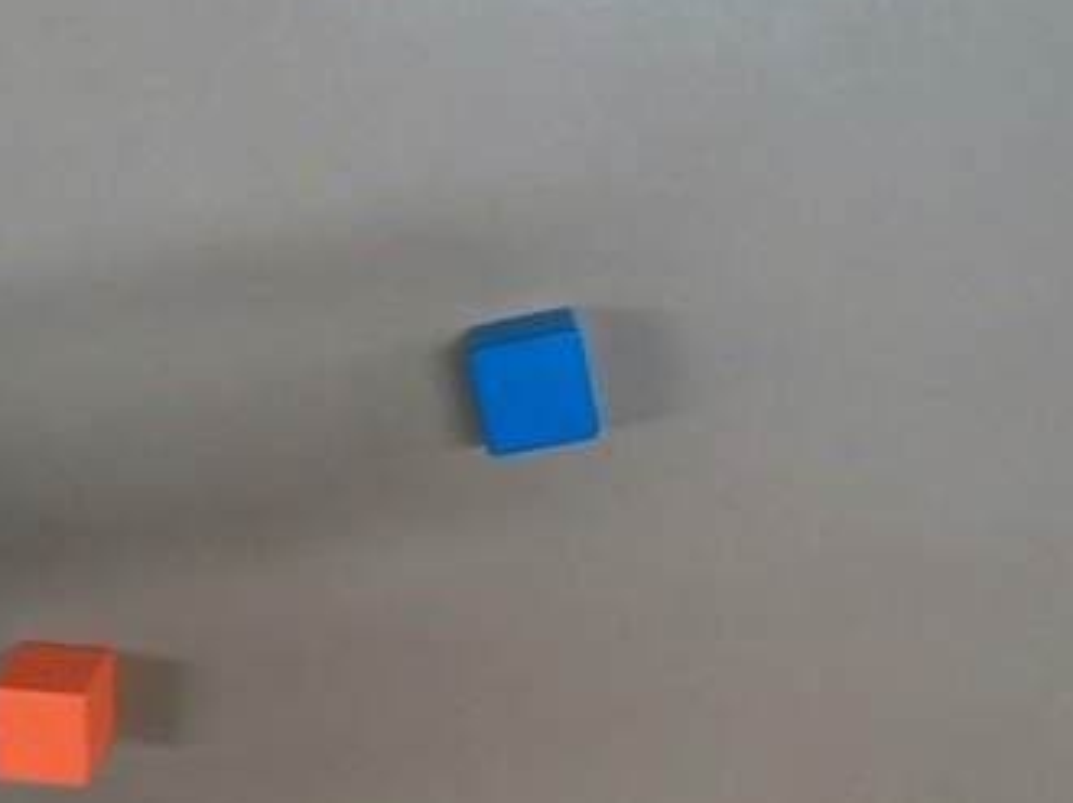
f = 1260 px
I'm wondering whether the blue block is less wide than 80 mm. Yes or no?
Yes
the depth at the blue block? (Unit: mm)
539 mm
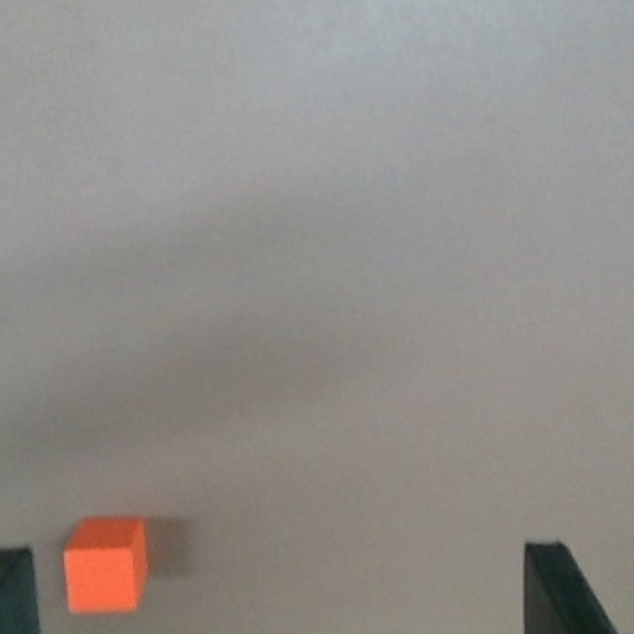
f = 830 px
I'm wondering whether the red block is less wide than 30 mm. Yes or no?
No
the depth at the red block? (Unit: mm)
607 mm
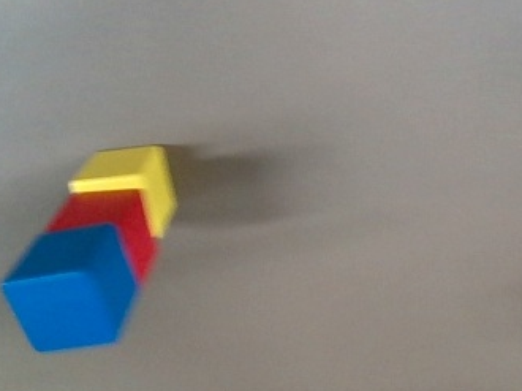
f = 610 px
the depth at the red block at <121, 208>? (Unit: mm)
373 mm
